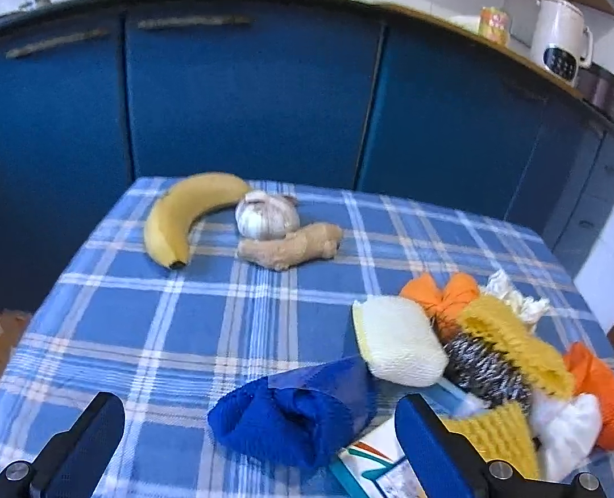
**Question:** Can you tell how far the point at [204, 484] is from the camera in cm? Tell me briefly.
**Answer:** About 13.6 cm from the camera.

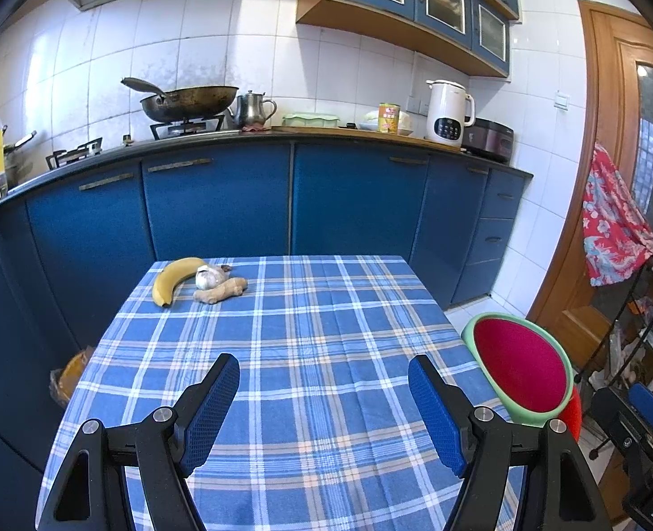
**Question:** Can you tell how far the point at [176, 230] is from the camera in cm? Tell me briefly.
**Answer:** About 62.2 cm from the camera.

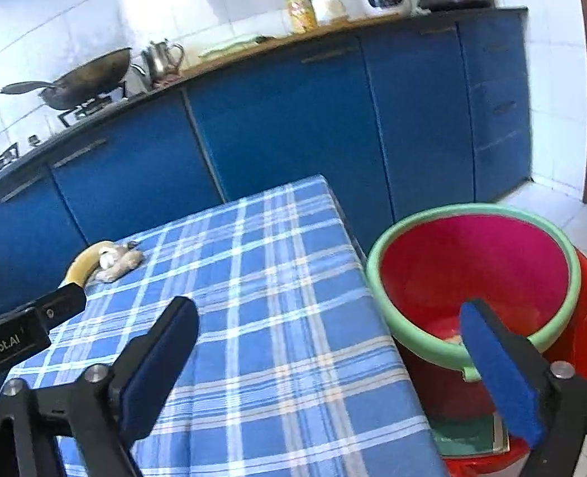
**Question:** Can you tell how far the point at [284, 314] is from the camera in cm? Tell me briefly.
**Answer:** About 34.7 cm from the camera.

